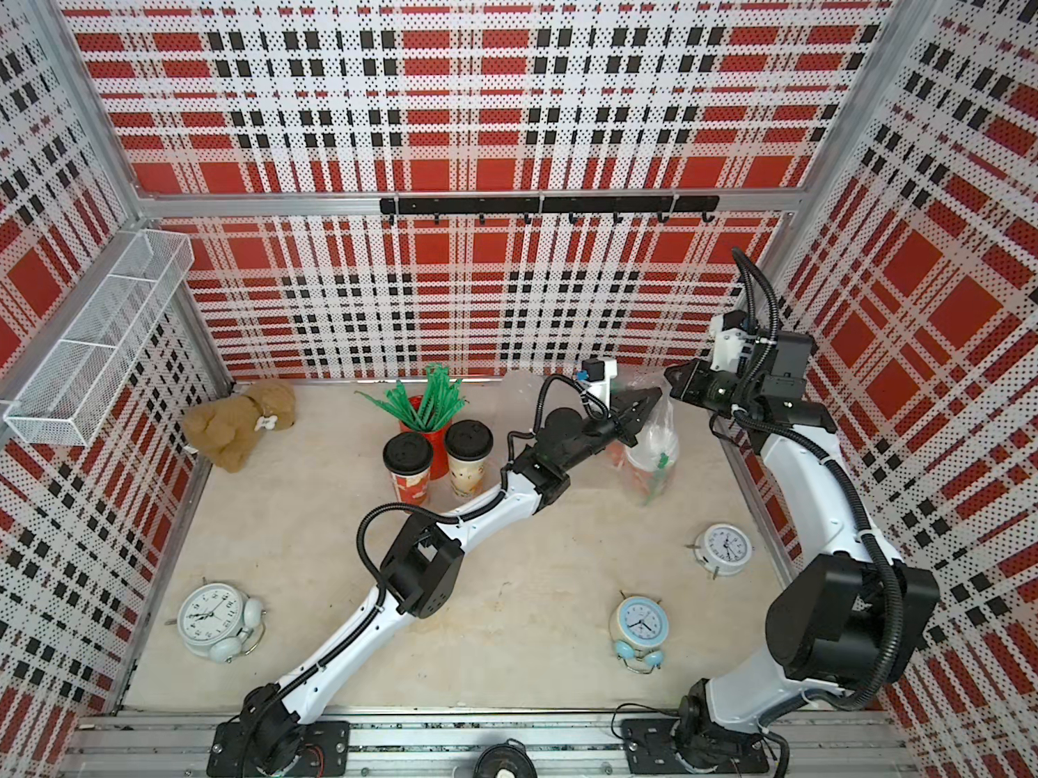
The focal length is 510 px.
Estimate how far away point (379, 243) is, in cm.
99.5
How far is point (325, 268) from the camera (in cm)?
103.8
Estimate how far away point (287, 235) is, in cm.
97.8
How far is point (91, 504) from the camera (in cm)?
81.4
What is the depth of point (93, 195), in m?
0.828
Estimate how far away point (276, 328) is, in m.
1.151
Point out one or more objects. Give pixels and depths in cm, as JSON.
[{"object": "white wire mesh basket", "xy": [74, 389], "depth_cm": 70.9}, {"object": "green straws bundle", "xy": [443, 397], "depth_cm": 97.4}, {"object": "black hook rail", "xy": [470, 204], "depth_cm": 89.9}, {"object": "brown teddy bear", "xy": [227, 430], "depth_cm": 99.3}]
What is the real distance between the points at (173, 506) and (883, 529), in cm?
126.5
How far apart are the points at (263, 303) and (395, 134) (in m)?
0.461
